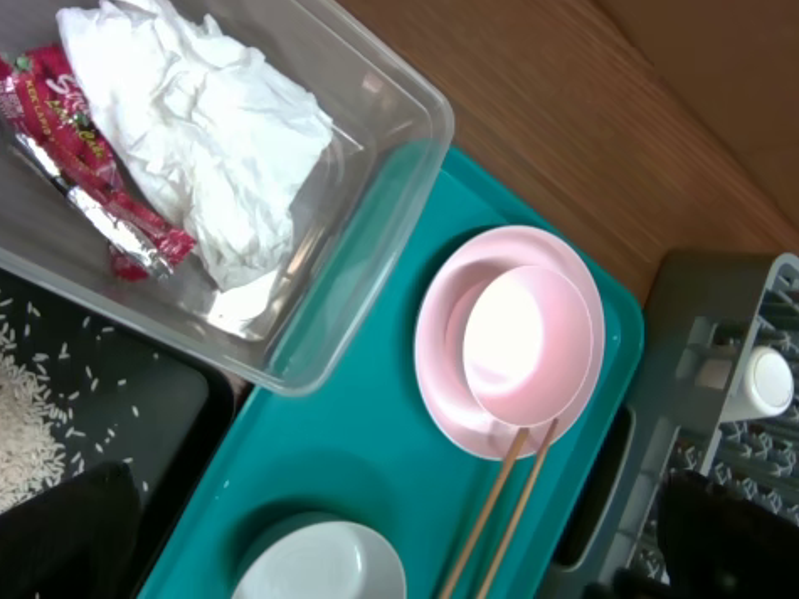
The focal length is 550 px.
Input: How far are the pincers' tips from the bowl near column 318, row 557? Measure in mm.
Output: Close to 333 millimetres.
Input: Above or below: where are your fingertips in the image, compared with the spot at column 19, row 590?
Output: In the image, the fingertips are above the spot at column 19, row 590.
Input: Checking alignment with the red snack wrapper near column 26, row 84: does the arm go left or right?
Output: Left, judging by the image.
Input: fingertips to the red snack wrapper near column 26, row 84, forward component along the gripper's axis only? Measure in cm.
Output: Roughly 21.9 centimetres ahead of the tips.
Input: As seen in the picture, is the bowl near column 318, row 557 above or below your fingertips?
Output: In the picture, the bowl near column 318, row 557 is below the fingertips.
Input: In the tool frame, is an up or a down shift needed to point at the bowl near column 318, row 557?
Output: In gripper coordinates, the vertical direction toward the bowl near column 318, row 557 is down.
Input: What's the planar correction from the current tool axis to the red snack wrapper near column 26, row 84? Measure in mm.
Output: It's 188 millimetres to the left and 49 millimetres up.
